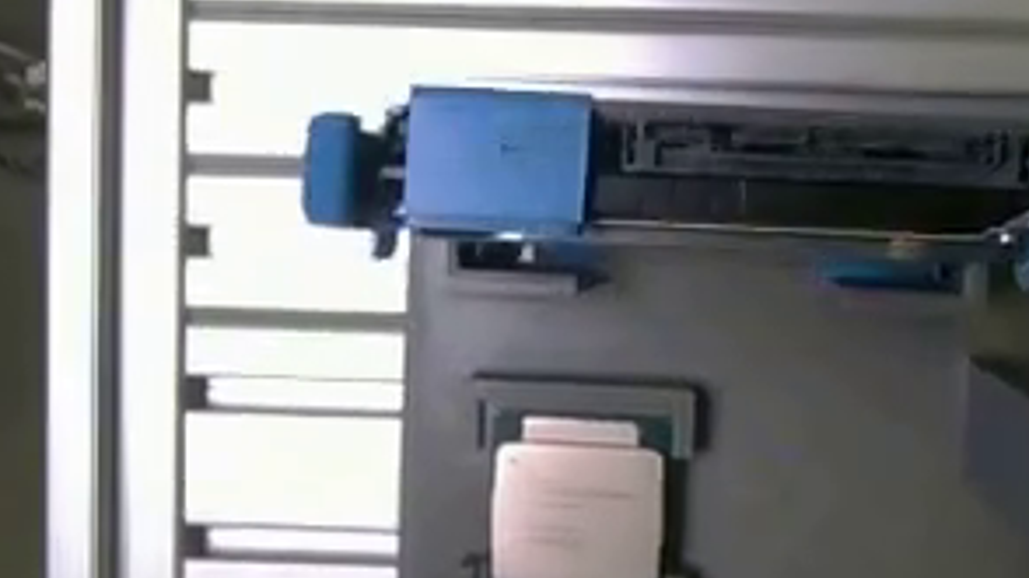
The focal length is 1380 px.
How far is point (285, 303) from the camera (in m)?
0.36
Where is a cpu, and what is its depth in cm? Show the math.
Location: (572, 513)
Edge pixels: (491, 518), (663, 518)
Size in the image = 663 - 491 = 172 px
Real size ~ 4.2 cm
Distance from the camera = focal length * real size / size in the image = 1380 * 4.2 / 172 = 33.7 cm
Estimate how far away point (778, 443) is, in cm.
35.1
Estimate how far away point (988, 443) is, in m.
0.32
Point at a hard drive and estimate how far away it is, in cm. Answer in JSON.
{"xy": [691, 169], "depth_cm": 20.2}
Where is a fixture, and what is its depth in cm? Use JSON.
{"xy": [866, 432], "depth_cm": 35.1}
